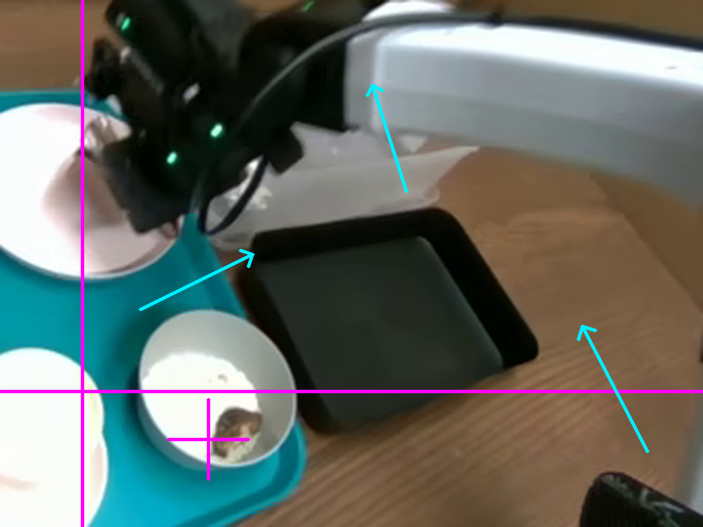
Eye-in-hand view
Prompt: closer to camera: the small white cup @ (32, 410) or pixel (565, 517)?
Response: the small white cup @ (32, 410)

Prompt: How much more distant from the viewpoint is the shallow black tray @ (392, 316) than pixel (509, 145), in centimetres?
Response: 33.1 cm

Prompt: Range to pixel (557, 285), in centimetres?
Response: 85.2 cm

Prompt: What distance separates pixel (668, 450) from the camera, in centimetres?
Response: 77.6 cm

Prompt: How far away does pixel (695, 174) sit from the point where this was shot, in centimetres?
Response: 30.8 cm

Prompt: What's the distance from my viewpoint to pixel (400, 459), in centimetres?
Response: 58.6 cm

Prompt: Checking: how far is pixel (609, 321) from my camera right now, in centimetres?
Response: 86.3 cm

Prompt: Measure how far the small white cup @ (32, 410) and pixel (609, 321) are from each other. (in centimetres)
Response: 69.8 cm

